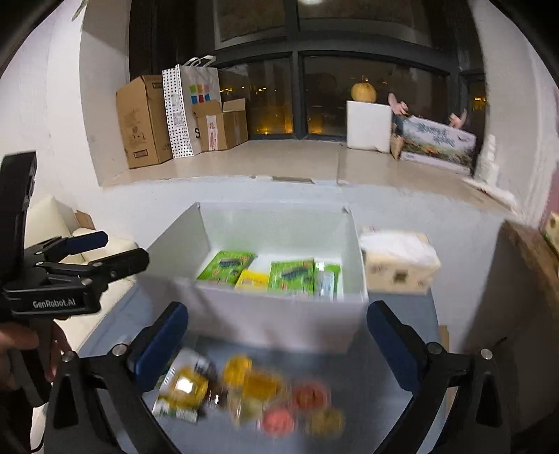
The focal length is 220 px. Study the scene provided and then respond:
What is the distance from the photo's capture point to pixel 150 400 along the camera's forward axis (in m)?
0.19

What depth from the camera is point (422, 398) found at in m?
0.04

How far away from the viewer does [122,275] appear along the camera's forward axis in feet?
0.41

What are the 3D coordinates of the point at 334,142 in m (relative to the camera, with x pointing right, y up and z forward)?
(0.245, 0.413, 0.804)

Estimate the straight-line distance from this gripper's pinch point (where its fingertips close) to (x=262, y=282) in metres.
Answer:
0.23

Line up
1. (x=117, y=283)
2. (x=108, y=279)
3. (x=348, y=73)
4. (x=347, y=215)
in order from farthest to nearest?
(x=117, y=283)
(x=348, y=73)
(x=347, y=215)
(x=108, y=279)

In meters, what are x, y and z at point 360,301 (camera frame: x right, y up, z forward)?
(0.078, -0.056, 0.183)

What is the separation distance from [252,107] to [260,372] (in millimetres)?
1030

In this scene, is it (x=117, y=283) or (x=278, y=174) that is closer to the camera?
(x=278, y=174)

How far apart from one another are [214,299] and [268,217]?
0.20m

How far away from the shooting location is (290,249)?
0.41 meters

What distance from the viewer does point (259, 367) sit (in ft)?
0.81

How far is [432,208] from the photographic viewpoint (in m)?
0.37

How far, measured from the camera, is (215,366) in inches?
9.66

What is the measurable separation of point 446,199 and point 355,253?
30.4cm

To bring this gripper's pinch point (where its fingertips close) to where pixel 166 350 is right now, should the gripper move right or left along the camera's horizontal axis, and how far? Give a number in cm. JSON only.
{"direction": "left", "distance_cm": 5.0}

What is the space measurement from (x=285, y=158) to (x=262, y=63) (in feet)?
1.95

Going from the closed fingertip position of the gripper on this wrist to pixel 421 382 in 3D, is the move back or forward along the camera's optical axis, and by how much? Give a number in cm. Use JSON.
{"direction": "back", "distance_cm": 8.0}

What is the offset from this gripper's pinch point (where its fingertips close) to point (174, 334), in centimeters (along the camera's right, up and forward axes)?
(-4.9, -0.7, -4.2)

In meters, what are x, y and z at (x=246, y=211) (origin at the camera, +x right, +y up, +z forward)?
(-0.053, 0.054, 0.387)

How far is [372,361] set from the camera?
0.23 meters

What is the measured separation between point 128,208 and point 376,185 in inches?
31.33

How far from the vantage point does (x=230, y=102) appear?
84.4 cm

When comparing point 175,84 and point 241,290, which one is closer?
point 241,290

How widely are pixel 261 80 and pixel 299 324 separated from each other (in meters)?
1.01

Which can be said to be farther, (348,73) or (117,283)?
(117,283)

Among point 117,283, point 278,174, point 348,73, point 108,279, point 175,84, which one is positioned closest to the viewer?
point 108,279
